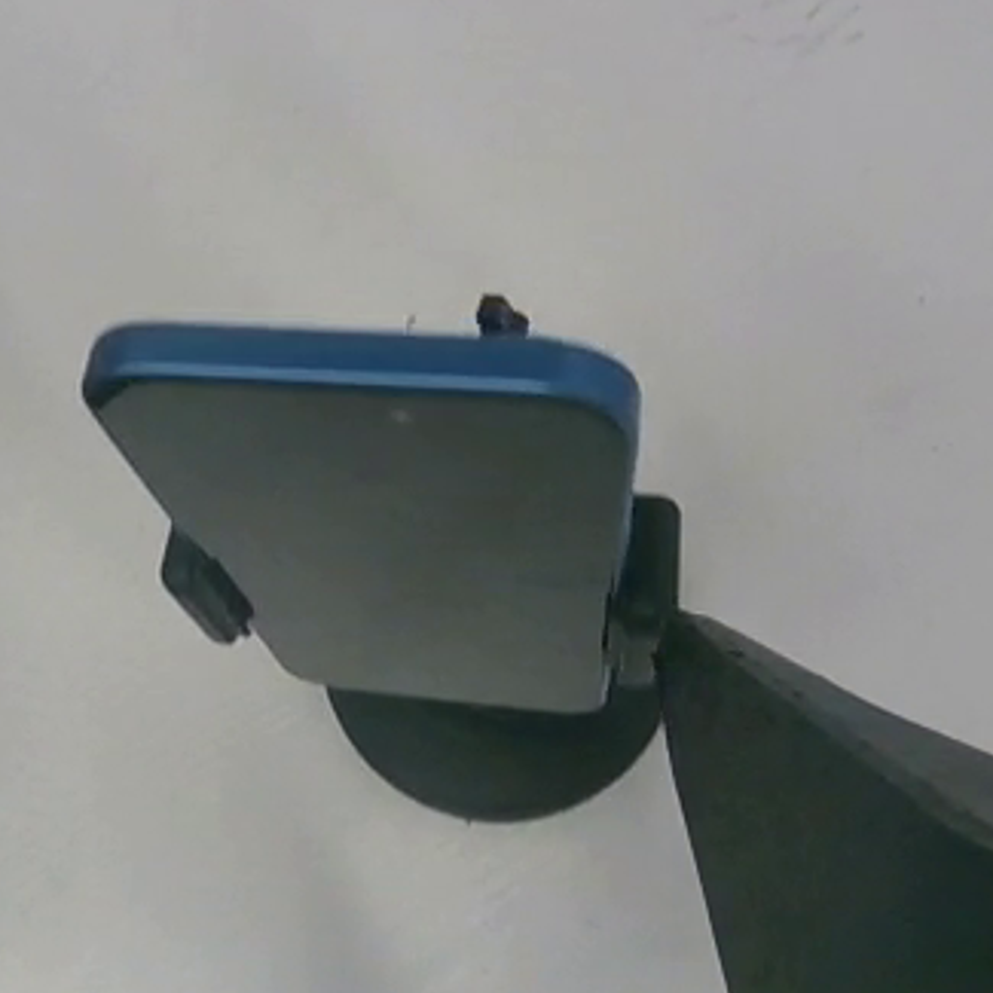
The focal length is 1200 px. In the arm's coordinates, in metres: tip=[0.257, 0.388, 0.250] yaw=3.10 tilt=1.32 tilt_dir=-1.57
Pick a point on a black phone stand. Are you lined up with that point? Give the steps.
Black phone stand: at (502, 747)
Where the gripper would land, going straight down: (445, 888)
Error right in the picture ≈ 0.020 m
Error up in the picture ≈ 0.040 m
Picture right, in the arm's axes = (cos(yaw), sin(yaw)) = (cos(3.10), sin(3.10)) = (-0.999, 0.042)
Picture up, in the arm's axes = (-sin(yaw), cos(yaw)) = (-0.042, -0.999)
Move = error right × picture right + error up × picture up = 0.020 × (-0.999, 0.042) + 0.040 × (-0.042, -0.999) = (-0.022, -0.039) m
Goal = tip + move = (0.257, 0.388) + (-0.022, -0.039) = (0.235, 0.349) m
Length of the move = √((-0.022)² + (-0.039)²) = 0.045 m
Lined up (within 0.02 m)? 0.045 ≥ 0.02, so no
